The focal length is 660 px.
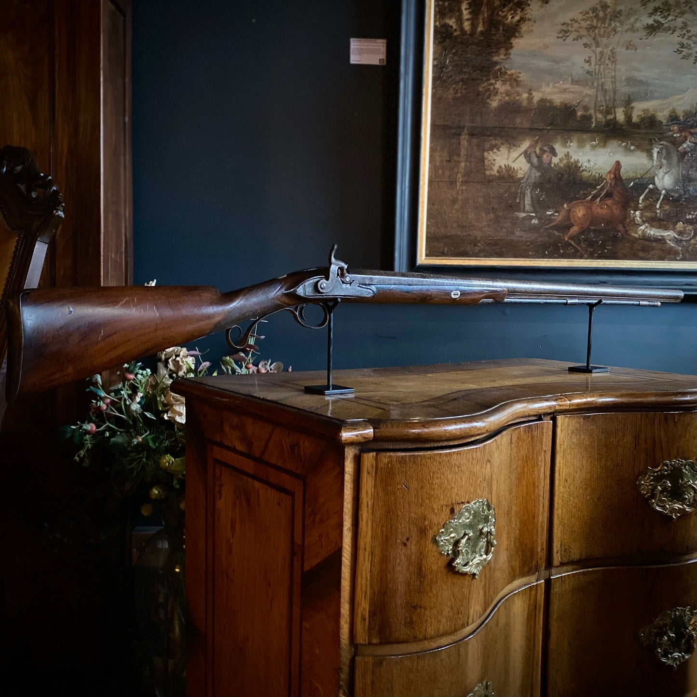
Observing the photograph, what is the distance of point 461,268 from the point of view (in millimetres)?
2488

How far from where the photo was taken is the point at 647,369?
2.65 metres

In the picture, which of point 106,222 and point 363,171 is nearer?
point 106,222

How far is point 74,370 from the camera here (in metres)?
1.01

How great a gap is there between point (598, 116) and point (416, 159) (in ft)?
2.37

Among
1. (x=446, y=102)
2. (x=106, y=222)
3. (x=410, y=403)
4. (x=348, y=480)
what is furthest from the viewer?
(x=446, y=102)

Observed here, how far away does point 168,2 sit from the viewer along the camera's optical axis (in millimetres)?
2373

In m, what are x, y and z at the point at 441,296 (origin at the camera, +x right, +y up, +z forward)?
(0.21, 0.12, 1.52)

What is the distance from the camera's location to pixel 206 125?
7.93ft

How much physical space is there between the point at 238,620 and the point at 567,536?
2.34 feet

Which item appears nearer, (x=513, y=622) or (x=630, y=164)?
(x=513, y=622)

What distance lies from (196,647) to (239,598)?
25cm

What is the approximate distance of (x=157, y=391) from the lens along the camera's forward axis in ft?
6.38

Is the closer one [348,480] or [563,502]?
[348,480]

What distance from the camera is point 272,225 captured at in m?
2.47

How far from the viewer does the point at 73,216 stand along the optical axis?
202 centimetres

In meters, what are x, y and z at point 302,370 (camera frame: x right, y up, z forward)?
(-0.18, -0.08, 2.55)

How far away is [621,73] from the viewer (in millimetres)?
2482

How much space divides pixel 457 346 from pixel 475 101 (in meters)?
0.93

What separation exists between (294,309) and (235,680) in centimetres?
77

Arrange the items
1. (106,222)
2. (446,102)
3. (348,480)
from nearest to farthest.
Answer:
(348,480) → (106,222) → (446,102)

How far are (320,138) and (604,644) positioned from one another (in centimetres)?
188

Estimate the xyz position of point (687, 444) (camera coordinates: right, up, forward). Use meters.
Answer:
(0.77, -0.22, 1.49)
